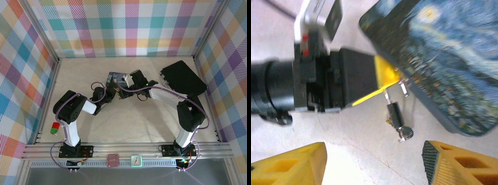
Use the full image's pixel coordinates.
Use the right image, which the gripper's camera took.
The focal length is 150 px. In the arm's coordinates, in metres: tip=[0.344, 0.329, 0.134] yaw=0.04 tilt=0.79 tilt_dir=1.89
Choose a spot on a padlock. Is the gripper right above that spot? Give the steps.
Padlock: pixel (394, 112)
Going straight down, the gripper lands at: (398, 144)
Error right in the picture: about 0.001 m
Error up in the picture: about 0.038 m
Picture right, in the arm's axes = (cos(yaw), sin(yaw)) = (cos(0.04), sin(0.04)) = (0.999, 0.040)
Picture up, in the arm's axes = (-sin(yaw), cos(yaw)) = (-0.040, 0.999)
Move = error right * picture right + error up * picture up = 0.001 * (0.999, 0.040) + 0.038 * (-0.040, 0.999) = (-0.001, 0.038) m
New position = tip + move = (0.344, 0.329) + (-0.001, 0.038) = (0.343, 0.367) m
Length of the move = sqrt((-0.001)^2 + 0.038^2) = 0.038 m
Lined up (within 0.02 m)? 0.038 >= 0.02, so no
